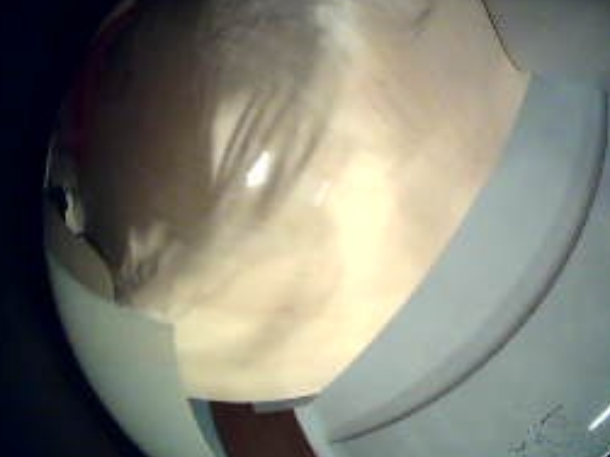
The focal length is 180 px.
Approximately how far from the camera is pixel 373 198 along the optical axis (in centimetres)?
9.8

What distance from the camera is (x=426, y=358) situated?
470mm

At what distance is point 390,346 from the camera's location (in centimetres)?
61.6

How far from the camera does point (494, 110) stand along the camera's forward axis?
76 millimetres

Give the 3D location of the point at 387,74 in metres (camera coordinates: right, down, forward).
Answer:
(0.033, -0.074, 0.062)

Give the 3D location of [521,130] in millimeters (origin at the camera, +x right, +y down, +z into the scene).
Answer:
(649, -314, 241)

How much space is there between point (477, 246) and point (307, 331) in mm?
558

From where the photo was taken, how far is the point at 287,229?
0.318ft

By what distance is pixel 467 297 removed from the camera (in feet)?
1.278

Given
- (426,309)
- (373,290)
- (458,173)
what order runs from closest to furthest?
(458,173), (373,290), (426,309)

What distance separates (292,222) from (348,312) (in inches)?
4.14

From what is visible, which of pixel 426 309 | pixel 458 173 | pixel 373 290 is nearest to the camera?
pixel 458 173

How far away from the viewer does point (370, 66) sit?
0.060 m

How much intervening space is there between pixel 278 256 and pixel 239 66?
0.090m

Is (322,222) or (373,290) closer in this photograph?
(322,222)

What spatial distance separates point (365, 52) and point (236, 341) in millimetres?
203

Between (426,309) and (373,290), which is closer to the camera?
(373,290)

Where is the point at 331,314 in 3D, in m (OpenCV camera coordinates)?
(0.019, 0.073, 0.148)

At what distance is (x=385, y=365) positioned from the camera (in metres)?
0.617

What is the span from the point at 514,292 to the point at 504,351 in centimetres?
18.2

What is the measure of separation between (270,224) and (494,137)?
19.8 cm

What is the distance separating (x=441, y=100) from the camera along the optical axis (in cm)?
7.1
